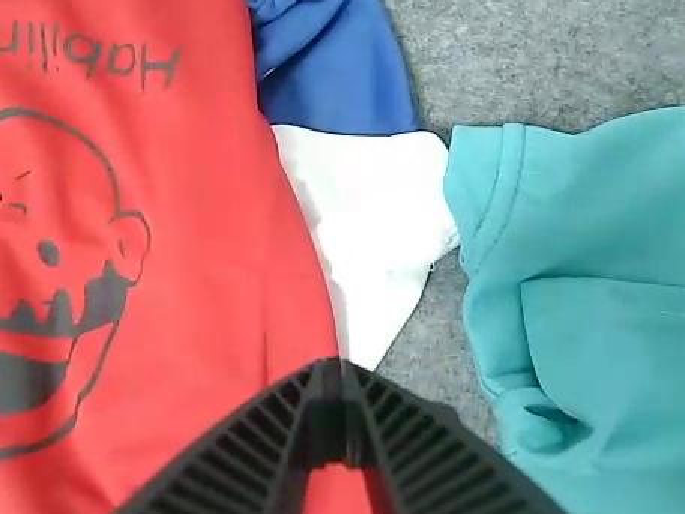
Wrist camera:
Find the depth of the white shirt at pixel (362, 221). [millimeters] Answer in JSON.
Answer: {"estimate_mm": 249}
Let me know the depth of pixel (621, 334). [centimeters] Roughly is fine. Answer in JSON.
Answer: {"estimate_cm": 24}
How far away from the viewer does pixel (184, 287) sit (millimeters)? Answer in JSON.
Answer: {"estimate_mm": 233}
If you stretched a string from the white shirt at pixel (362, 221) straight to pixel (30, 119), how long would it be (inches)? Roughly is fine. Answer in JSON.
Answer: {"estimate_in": 5}
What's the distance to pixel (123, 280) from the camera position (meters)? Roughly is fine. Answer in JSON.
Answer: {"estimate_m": 0.25}
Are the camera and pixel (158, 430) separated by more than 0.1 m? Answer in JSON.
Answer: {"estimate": true}
